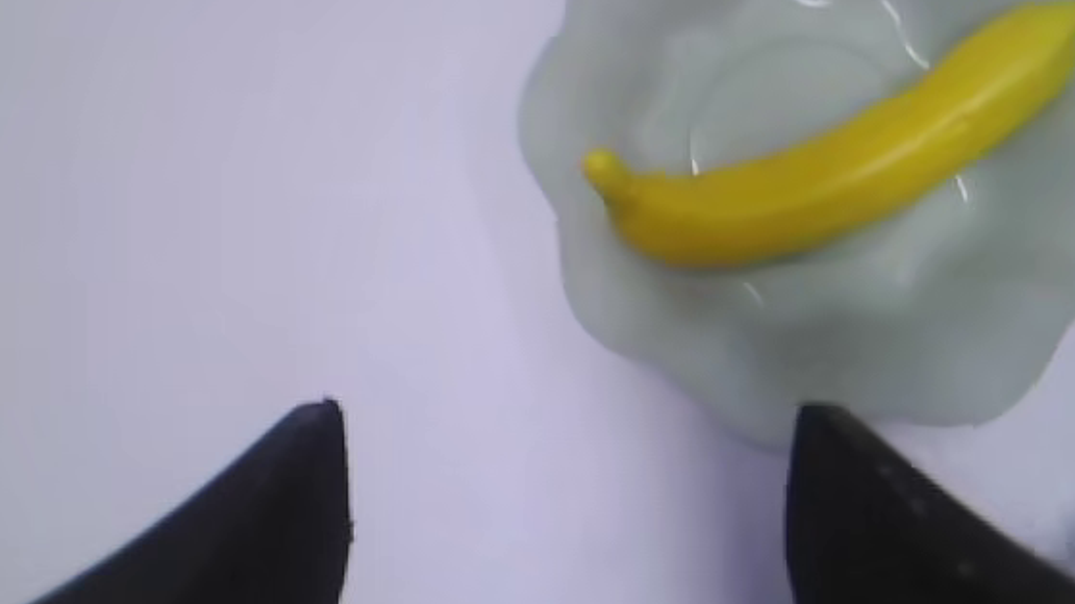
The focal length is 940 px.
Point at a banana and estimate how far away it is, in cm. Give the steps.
Position in the image: (775, 204)
Edge pixels: (615, 228), (1072, 73)
Apparent size = √((1072 − 615)² + (228 − 73)²) = 483 px
Physical size ≈ 16.4 cm
Distance = focal length × physical size ÷ apparent size = 940 × 16.4 ÷ 483 = 31.9 cm
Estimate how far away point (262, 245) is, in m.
0.40
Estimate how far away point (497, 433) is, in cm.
38.2
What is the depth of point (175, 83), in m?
0.41
